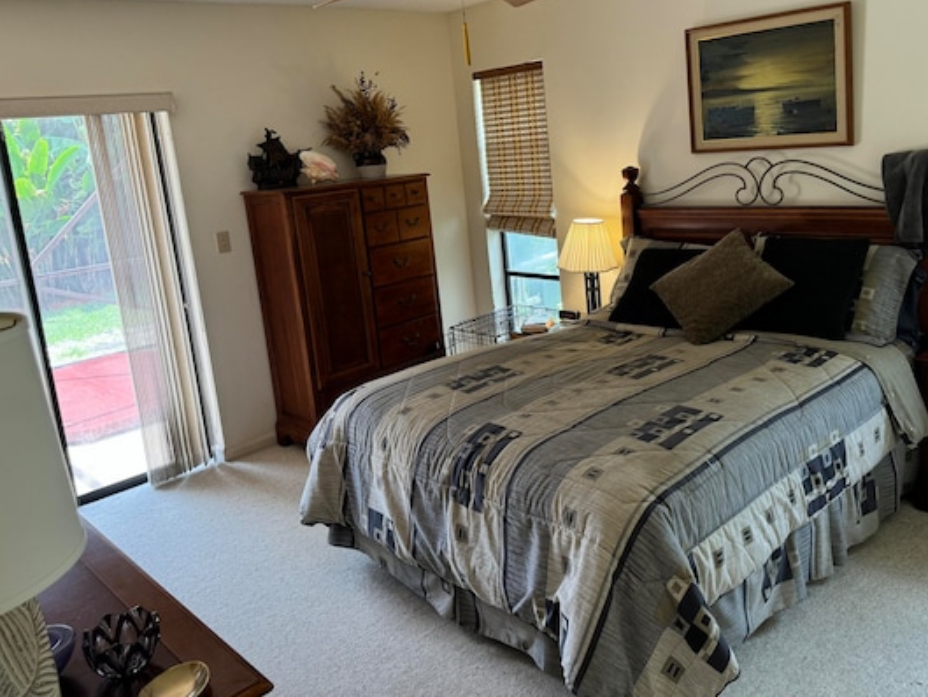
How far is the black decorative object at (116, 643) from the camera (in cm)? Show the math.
Edges: (82, 641), (159, 641)
Actual size ~ 14.5 cm
Apparent size = 159 - 82 = 77 px
Focal length ~ 750 px
Depth = focal length * actual size / apparent size = 750 * 14.5 / 77 = 141.2 cm
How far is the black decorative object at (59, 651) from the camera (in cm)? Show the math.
Edges: (53, 624), (62, 673)
Actual size ~ 9.8 cm
Apparent size = sqrt((62 - 53)**2 + (673 - 624)**2) = 50 px
Depth = focal length * actual size / apparent size = 750 * 9.8 / 50 = 147.0 cm
